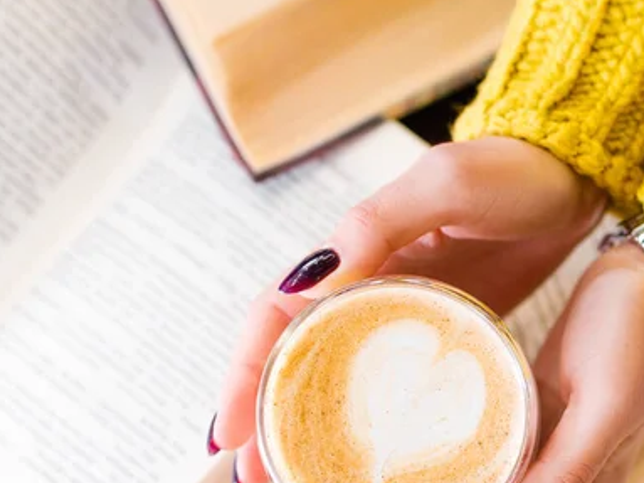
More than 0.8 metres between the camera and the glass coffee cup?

no

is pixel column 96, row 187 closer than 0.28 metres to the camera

no

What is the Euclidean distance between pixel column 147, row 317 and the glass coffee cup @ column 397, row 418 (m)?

0.146

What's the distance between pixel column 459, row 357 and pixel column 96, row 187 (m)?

0.191

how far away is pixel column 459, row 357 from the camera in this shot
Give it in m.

0.416

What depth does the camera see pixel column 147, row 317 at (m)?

0.516

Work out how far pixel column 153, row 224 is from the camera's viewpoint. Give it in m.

0.526

